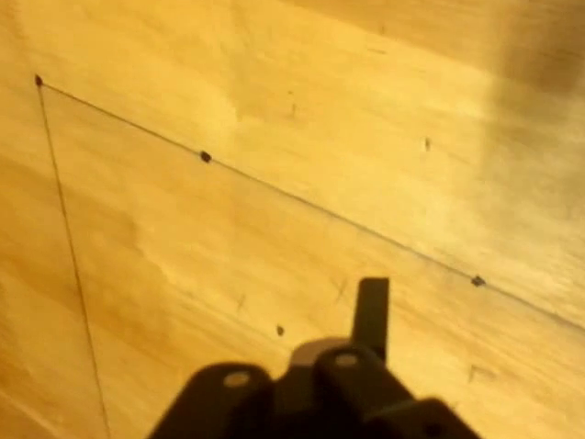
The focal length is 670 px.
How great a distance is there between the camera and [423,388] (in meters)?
0.28

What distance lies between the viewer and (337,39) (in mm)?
222

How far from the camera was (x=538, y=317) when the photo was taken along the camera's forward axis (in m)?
0.23

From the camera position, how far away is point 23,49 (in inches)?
13.16

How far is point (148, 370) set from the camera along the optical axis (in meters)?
0.41

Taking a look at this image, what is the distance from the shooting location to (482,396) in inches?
10.13

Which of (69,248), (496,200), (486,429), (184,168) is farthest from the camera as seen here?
(69,248)

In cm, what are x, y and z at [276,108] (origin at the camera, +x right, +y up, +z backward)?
(-0.5, 4.1, -25.2)

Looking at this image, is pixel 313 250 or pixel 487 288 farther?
pixel 313 250

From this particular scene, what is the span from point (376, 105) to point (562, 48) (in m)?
0.07

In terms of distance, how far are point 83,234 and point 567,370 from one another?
0.856ft

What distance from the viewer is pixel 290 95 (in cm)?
24.5

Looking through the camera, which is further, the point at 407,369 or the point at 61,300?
the point at 61,300

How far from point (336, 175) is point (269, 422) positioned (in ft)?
0.48

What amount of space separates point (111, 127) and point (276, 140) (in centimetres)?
9.5

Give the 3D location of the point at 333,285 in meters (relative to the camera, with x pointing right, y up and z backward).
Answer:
(0.017, -0.027, -0.279)

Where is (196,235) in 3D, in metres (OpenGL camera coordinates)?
(-0.042, -0.007, -0.317)

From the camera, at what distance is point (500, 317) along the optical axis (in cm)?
23.4

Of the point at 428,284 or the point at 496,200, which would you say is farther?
the point at 428,284

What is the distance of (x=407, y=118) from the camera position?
0.719ft

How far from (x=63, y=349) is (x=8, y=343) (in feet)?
0.24

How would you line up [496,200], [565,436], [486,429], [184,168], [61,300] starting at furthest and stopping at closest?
[61,300]
[184,168]
[486,429]
[565,436]
[496,200]
